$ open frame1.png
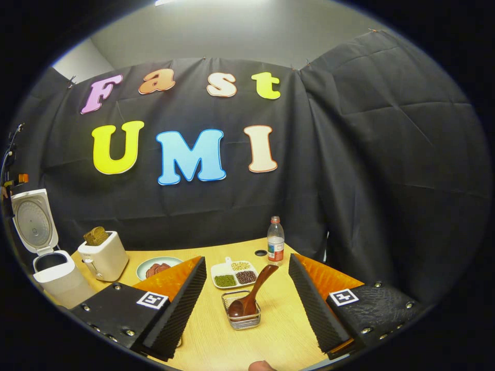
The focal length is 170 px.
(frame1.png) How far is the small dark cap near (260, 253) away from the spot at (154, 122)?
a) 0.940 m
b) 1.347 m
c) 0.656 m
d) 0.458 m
a
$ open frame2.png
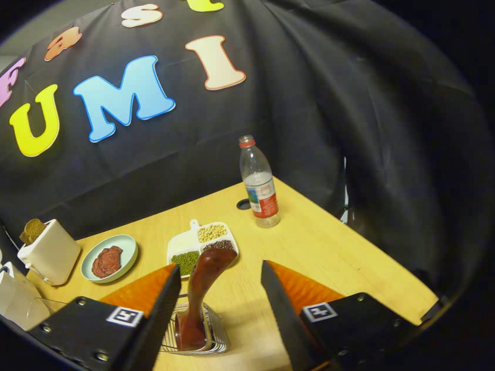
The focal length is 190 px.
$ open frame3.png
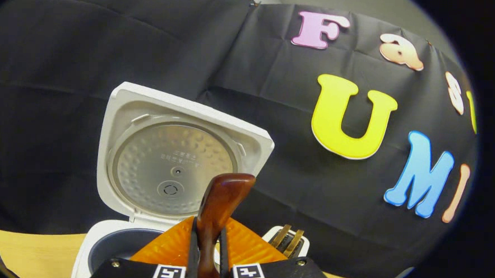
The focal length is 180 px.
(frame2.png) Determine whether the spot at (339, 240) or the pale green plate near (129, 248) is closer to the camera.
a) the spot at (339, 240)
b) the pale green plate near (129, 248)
a
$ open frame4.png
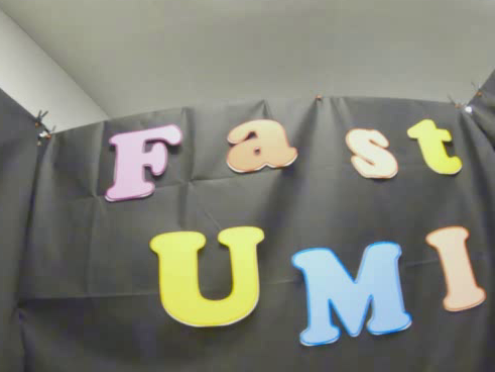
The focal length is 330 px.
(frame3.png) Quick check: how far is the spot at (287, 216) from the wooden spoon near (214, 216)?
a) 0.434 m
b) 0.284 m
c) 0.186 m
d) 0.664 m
d
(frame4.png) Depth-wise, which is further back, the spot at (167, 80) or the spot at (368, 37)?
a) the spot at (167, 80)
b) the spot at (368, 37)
a
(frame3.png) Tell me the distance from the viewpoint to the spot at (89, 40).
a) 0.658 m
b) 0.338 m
b
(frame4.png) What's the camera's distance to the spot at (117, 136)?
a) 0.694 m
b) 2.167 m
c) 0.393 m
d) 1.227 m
d
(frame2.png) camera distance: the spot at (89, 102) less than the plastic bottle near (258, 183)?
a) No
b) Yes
a
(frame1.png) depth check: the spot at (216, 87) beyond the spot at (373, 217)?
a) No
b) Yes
b
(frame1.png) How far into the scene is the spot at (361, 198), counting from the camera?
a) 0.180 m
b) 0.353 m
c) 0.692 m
c
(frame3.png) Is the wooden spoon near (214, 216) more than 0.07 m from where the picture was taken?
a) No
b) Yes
b
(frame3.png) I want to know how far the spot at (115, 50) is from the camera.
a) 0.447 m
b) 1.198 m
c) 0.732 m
a
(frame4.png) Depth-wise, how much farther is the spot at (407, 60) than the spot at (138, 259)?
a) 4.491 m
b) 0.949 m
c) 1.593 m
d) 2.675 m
c
